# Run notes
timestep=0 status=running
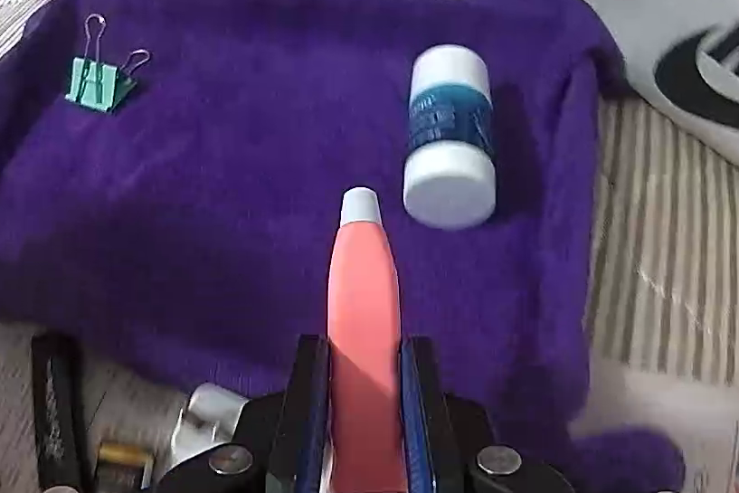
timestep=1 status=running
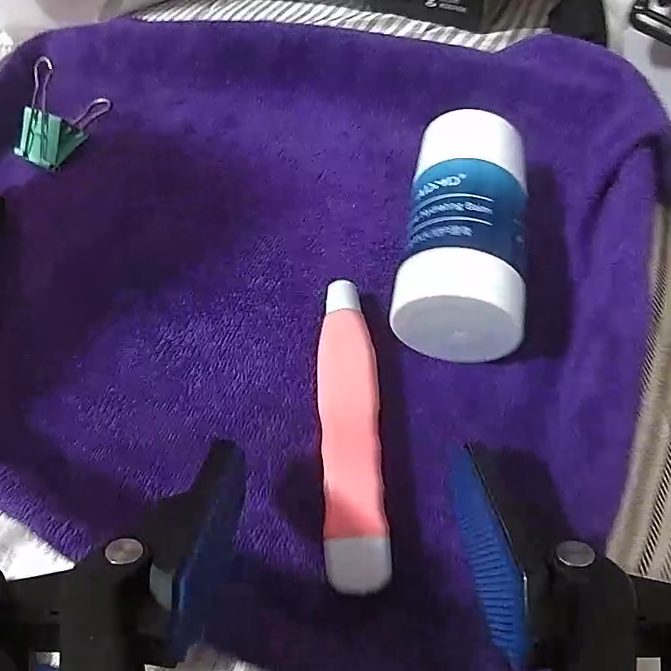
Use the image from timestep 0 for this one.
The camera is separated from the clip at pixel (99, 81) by 28.6 cm.
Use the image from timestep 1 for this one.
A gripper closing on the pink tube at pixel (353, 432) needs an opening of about 1.5 cm.
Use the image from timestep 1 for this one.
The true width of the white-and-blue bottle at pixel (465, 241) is 3.3 cm.
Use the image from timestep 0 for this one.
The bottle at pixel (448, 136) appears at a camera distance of 21.0 cm.
